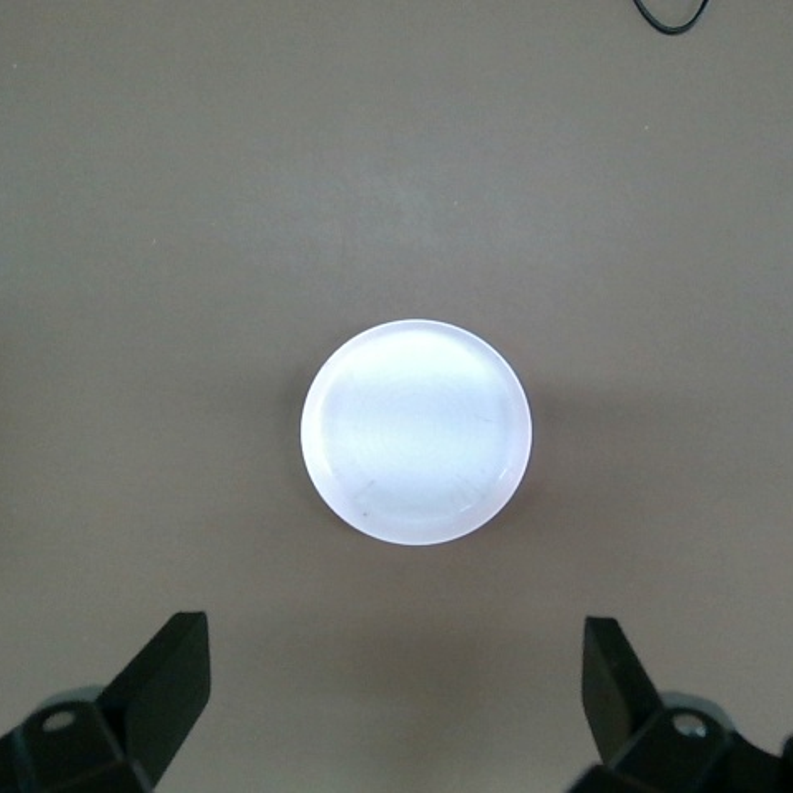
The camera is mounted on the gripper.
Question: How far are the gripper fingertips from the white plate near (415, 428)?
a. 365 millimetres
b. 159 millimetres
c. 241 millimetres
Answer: a. 365 millimetres

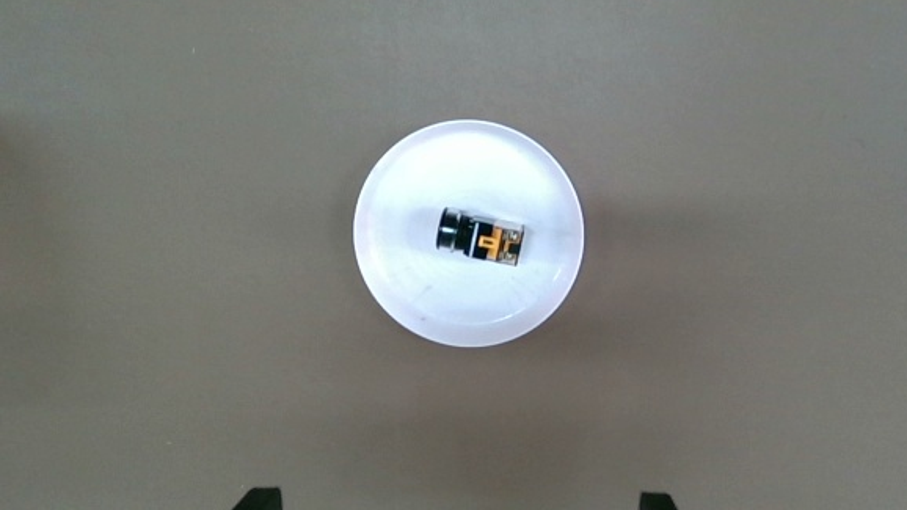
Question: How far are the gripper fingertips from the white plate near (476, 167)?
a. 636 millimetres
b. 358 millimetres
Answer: b. 358 millimetres

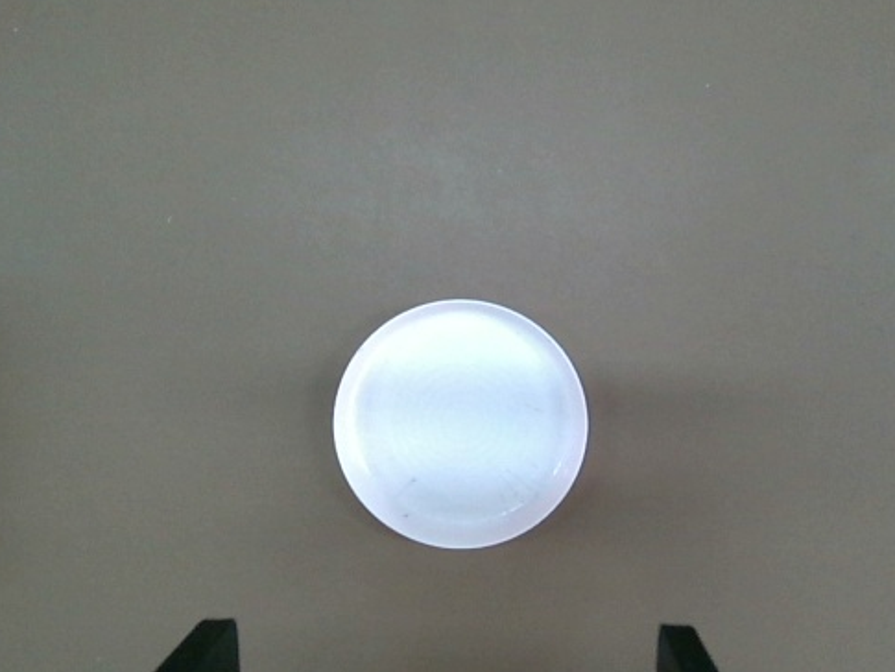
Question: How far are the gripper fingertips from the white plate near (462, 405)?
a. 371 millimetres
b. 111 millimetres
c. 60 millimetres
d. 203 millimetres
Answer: a. 371 millimetres

